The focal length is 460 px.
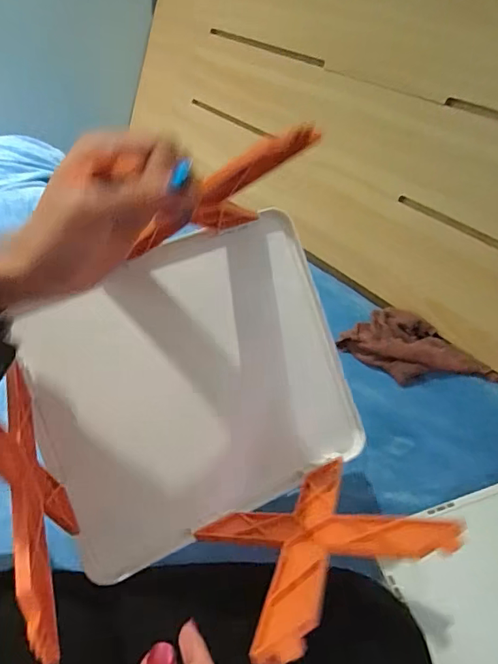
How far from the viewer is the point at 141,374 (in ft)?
1.256

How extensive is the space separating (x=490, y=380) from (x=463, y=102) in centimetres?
41.4

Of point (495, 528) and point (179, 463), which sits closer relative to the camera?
point (179, 463)

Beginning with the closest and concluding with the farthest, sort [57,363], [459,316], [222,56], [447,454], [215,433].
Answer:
[57,363] < [215,433] < [447,454] < [459,316] < [222,56]

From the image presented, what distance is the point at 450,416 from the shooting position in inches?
25.63

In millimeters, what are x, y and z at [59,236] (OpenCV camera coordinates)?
(-98, -50, 232)

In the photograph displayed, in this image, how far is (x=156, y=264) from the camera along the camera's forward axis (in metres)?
0.381

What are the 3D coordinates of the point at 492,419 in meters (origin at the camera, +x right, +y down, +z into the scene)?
(0.332, 0.118, 0.645)

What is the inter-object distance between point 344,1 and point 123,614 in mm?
931

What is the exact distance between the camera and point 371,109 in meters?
0.761

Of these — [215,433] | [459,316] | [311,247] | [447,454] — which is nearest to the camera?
[215,433]

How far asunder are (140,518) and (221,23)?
1080 millimetres

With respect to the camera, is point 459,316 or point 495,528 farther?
point 459,316

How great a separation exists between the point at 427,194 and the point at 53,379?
2.071 feet

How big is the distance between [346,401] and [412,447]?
0.247 metres

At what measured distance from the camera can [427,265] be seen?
76.6cm

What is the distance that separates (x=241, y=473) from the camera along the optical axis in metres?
0.408

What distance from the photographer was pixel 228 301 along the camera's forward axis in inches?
15.88

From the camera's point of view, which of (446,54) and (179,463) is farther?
(446,54)

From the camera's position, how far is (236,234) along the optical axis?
1.312 ft

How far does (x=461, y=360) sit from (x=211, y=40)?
0.886 m

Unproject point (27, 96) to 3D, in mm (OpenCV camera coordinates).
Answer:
(-511, -543, 1009)

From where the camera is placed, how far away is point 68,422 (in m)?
0.370
